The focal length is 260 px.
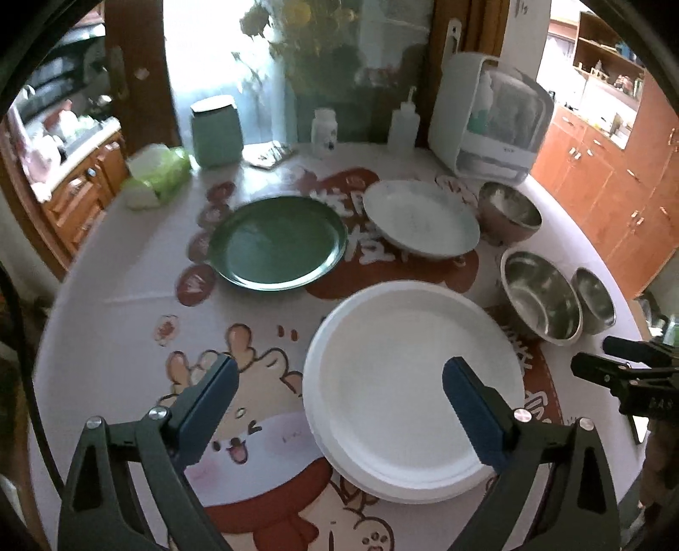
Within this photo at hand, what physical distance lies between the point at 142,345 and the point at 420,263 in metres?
0.359

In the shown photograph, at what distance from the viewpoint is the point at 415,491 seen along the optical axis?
156 mm

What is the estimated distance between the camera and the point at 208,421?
75 mm

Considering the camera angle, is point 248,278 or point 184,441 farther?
point 248,278

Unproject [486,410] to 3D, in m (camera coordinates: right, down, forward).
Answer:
(0.049, 0.041, 0.070)

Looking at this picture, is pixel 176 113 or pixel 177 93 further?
pixel 176 113

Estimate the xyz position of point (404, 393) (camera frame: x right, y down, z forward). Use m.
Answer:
(0.063, 0.101, 0.228)

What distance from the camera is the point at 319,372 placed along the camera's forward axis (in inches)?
8.49

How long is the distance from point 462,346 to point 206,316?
28.5 cm

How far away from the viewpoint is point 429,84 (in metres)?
0.448

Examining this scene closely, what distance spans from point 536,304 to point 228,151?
616mm

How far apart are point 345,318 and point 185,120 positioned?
2.023ft

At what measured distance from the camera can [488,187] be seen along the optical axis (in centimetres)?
36.5

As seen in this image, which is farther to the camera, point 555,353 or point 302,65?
point 302,65

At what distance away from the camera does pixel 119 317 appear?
0.246 metres

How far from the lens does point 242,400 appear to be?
0.213 m

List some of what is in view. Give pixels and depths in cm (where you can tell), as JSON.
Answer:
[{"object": "tissue pack", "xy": [159, 174], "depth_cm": 35.7}, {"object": "white cabinet-like box", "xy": [492, 123], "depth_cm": 40.0}, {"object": "squeeze bottle", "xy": [405, 123], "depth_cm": 46.8}, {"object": "pink-sided steel bowl", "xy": [509, 210]}, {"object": "green plate", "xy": [278, 242], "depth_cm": 32.8}, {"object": "pale plate", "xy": [420, 216], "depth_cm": 37.9}]

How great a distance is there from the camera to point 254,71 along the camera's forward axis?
0.419 metres
